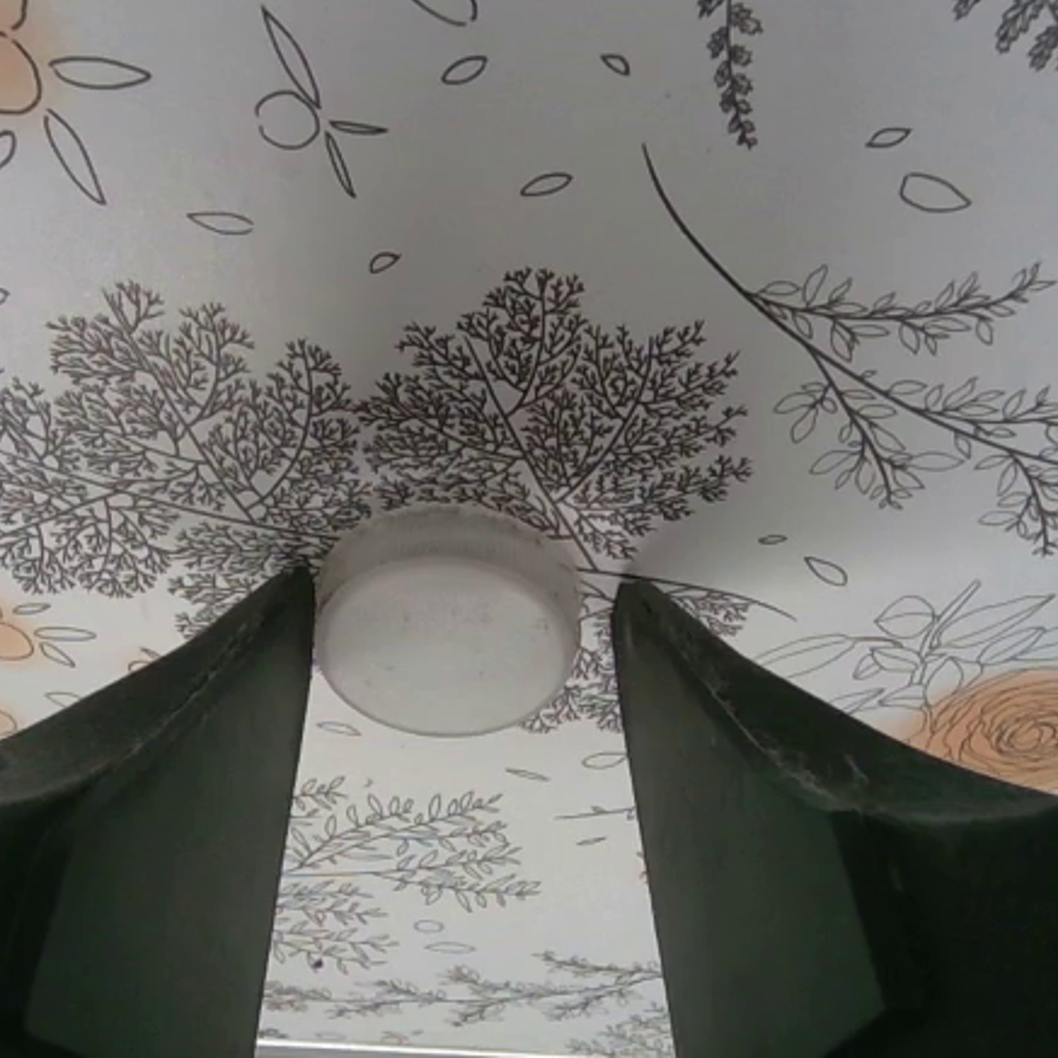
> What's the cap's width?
Just about 39 mm.
